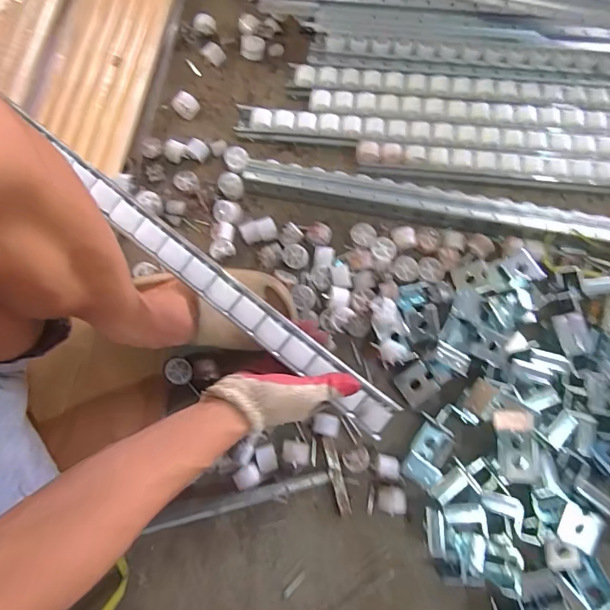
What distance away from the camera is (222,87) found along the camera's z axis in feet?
2.434

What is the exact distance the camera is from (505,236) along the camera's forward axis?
2.147 ft

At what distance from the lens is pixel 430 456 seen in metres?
0.590

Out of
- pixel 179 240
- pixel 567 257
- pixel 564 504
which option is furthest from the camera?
pixel 567 257

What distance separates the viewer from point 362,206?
66.3cm

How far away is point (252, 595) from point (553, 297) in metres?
0.586

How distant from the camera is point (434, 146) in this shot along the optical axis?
2.171 ft

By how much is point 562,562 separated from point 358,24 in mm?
834

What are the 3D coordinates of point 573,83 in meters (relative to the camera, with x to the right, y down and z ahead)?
(0.432, -0.356, 0.687)

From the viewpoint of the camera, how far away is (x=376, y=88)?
27.05 inches

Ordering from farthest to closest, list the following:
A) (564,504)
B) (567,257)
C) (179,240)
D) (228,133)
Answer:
(228,133), (567,257), (564,504), (179,240)

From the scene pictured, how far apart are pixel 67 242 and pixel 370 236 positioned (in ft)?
1.413

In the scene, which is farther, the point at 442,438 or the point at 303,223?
the point at 303,223

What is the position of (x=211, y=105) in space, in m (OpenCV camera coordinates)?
(-0.162, -0.347, 0.741)

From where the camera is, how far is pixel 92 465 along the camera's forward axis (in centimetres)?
36.3

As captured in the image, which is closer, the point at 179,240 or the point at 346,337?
the point at 179,240

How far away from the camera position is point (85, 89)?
74.2cm

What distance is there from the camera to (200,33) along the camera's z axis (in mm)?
756

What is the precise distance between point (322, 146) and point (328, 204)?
108mm

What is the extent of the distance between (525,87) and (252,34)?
47.2 centimetres

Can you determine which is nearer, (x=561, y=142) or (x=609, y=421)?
(x=609, y=421)

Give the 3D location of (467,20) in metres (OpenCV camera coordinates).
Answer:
(0.254, -0.444, 0.666)

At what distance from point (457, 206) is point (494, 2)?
31.1 cm
